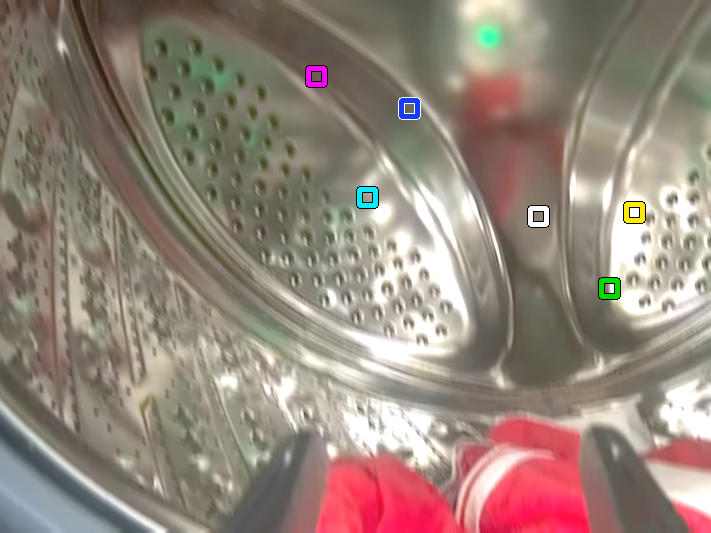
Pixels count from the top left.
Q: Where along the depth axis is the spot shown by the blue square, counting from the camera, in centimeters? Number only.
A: 40.3
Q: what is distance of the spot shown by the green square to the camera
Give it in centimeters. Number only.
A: 39.2
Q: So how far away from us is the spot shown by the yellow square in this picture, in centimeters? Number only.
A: 38.2
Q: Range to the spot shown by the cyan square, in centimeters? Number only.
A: 42.4
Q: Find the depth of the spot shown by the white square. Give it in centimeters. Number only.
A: 40.1
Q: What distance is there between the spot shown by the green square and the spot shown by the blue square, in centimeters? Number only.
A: 16.4
